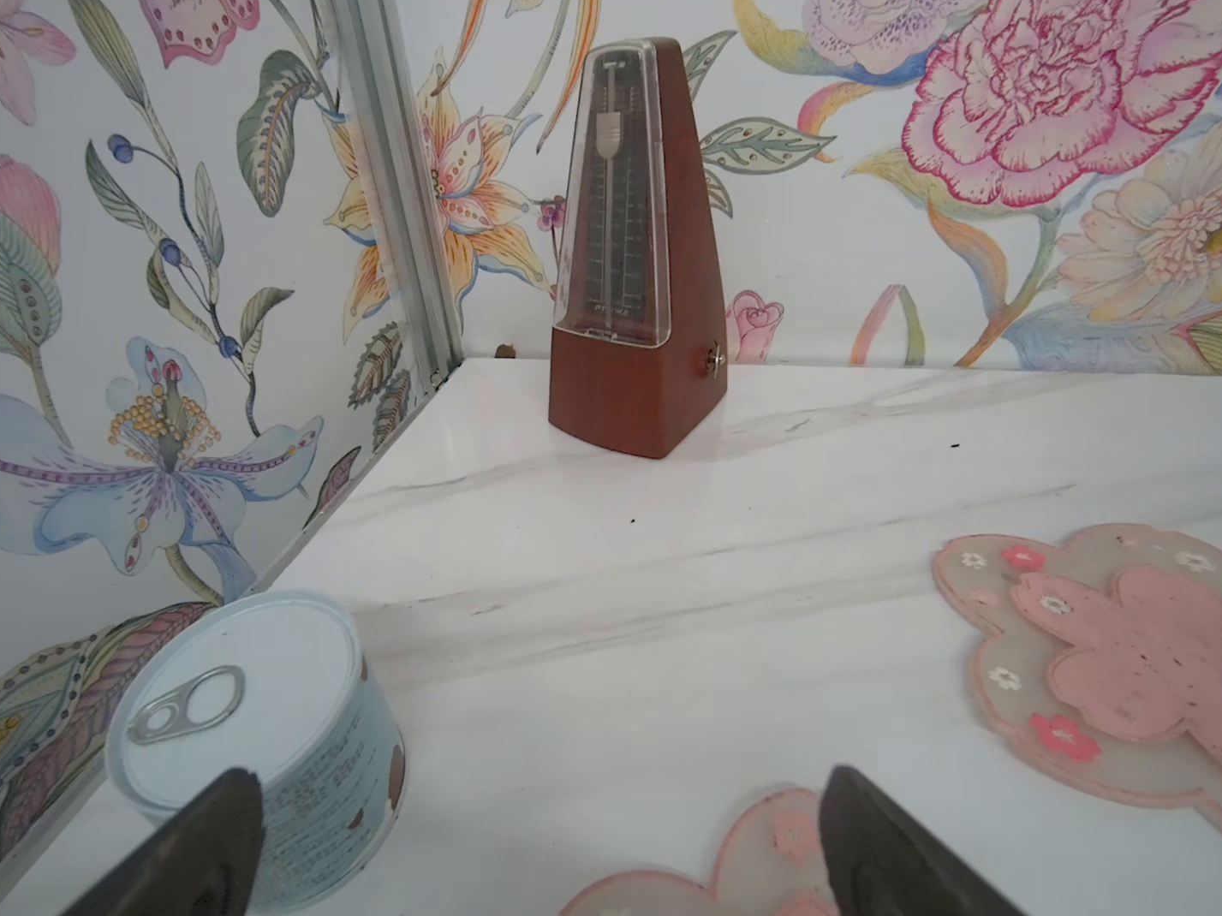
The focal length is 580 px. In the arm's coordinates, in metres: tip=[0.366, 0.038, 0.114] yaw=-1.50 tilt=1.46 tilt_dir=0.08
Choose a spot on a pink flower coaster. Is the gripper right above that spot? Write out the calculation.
Pink flower coaster: pixel (1174, 692)
Going straight down, the gripper lands: below the image
Gap right in the image ≈ 0.216 m
Gap up in the image ≈ 0.076 m
Image right, in the arm's axes = (cos(yaw), sin(yaw)) = (cos(-1.50), sin(-1.50)) = (0.071, -0.997)
Image up, in the arm's axes = (-sin(yaw), cos(yaw)) = (0.997, 0.071)
Move = gap right · image right + gap up · image up = 0.216 · (0.071, -0.997) + 0.076 · (0.997, 0.071) = (0.091, -0.210) m
Goal = tip + move = (0.366, 0.038) + (0.091, -0.210) = (0.457, -0.172) m
Distance to move = √(0.091² + (-0.210)²) = 0.229 m
Lined up (within 0.02 m)? 0.229 ≥ 0.02, so no
